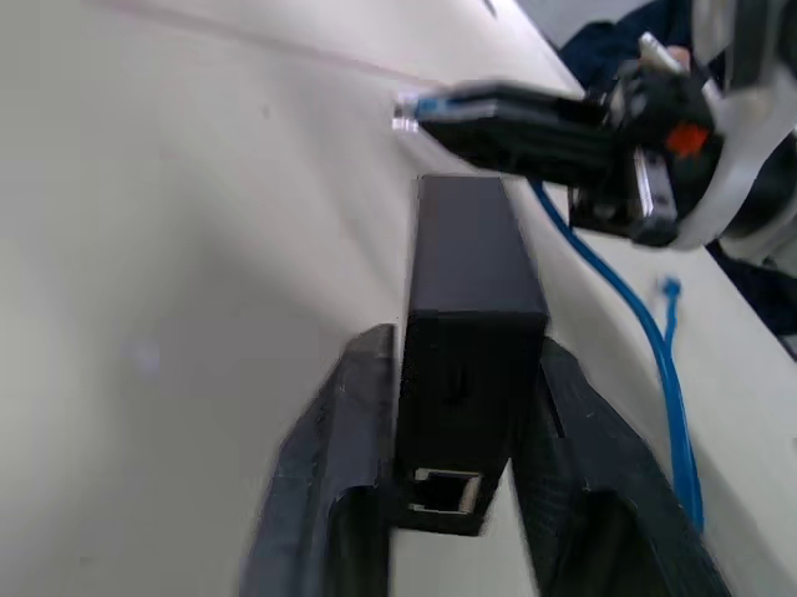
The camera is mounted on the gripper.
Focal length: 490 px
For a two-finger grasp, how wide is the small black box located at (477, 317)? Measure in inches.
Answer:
Approximately 0.8 in.
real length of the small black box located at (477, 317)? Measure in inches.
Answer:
Approximately 2.8 in.
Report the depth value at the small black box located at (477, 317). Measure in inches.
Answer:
Approximately 2.7 in.
